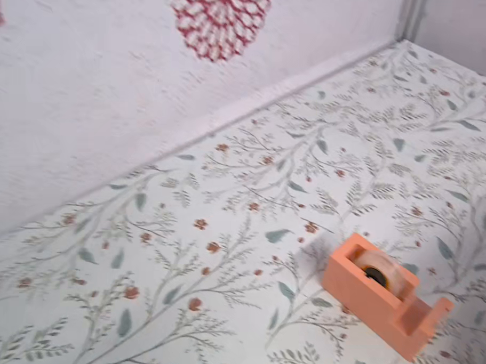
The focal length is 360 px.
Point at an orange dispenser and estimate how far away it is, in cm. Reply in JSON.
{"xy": [400, 317], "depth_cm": 34.4}
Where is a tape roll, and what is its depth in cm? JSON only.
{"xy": [372, 261], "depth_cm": 35.1}
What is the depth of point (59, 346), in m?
0.364
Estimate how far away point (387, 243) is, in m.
0.436
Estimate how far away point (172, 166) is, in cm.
51.8
